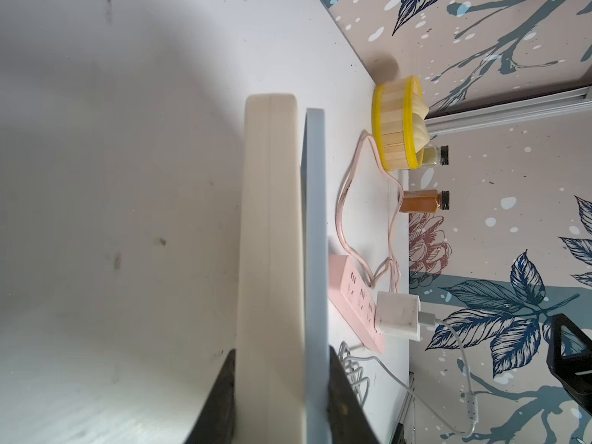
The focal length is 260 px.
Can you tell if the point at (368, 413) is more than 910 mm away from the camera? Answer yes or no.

No.

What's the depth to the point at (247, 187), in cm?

Approximately 8.0 cm.

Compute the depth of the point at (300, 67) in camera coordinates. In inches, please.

Approximately 10.6 in.

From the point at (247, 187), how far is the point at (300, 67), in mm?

Approximately 237 mm.

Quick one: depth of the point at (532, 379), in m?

Approximately 0.733 m.

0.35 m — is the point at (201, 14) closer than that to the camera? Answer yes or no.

Yes.

